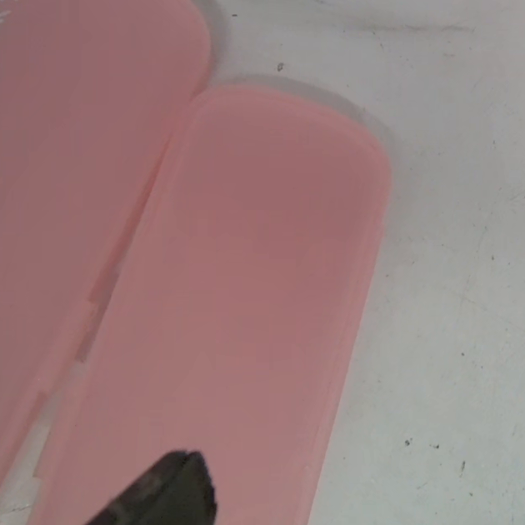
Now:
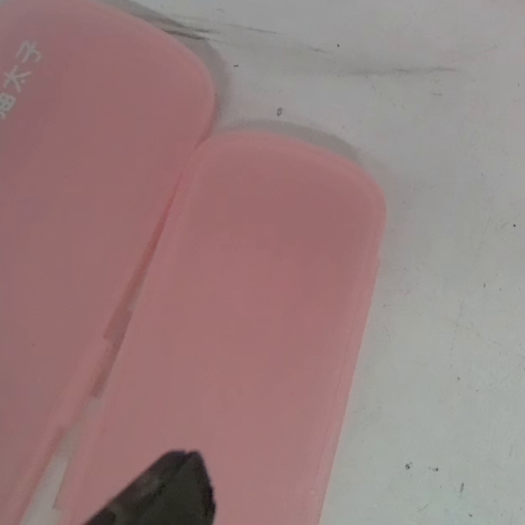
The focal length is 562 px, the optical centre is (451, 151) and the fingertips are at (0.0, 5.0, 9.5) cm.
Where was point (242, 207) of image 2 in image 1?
[239, 168]
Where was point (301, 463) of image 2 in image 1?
[297, 440]
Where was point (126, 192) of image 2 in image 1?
[113, 146]
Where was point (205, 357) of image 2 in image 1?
[198, 327]
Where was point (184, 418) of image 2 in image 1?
[175, 391]
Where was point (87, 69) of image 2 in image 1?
[72, 11]
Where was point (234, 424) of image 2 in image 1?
[228, 399]
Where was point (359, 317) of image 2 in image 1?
[361, 289]
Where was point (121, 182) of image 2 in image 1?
[108, 135]
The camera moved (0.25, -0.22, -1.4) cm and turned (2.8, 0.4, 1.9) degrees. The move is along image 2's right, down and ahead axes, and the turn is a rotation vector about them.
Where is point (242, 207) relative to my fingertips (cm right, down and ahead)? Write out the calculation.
Match in image 1: (239, 168)
Lens distortion: small
Without the rotation = (239, 168) rotated by (-2.8, -0.4, -1.9) degrees = (235, 203)
Parallax in x = 235 - 242 = -7 px, too small to triangulate
Depth ≈ 20.0 cm
Right of the camera = (x - centre x) × depth / focal length = (242 - 451) × 20.0 / 562 = -7.4 cm
Down from the camera = (y - centre y) × depth / focal length = (207 - 151) × 20.0 / 562 = 2.0 cm
From the fingertips = (right, down, depth) - fingertips = (-7.4, 2.0, 20.0) - (0.0, 5.0, 9.5) = (-7.4, -3.0, 10.5) cm
Between the fingers? no
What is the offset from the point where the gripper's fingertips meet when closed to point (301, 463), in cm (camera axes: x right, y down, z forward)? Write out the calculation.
Match in image 1: (297, 440)
Lens distortion: small, but non-square pixels can throw off triangulation
Depth ≈ 18.9 cm
Right of the camera ≈ -5.1 cm
Down from the camera ≈ 9.8 cm
From the fingertips = (right, down, depth) - fingertips = (-5.1, 9.8, 18.9) - (0.0, 5.0, 9.5) = (-5.1, 4.8, 9.4) cm
Between the fingers? no
